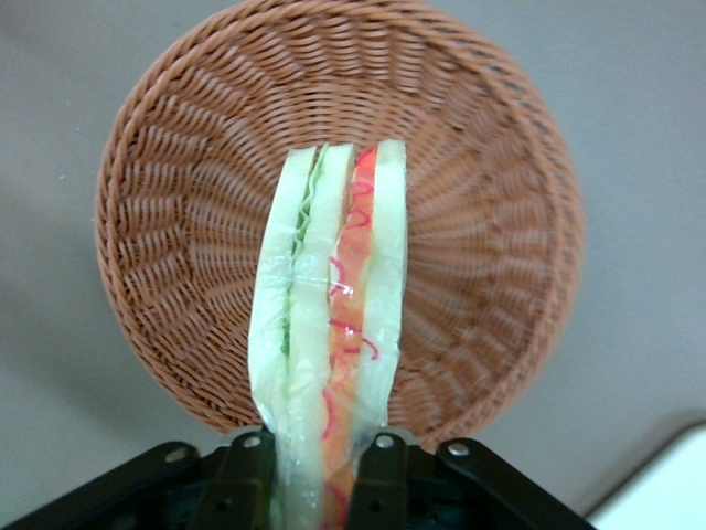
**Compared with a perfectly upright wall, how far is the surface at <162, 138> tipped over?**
34 deg

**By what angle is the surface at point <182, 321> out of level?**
56 deg

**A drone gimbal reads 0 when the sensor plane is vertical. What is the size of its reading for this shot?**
75 deg

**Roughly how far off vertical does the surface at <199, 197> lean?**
87 deg

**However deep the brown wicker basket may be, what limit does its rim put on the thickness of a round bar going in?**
27.0 cm

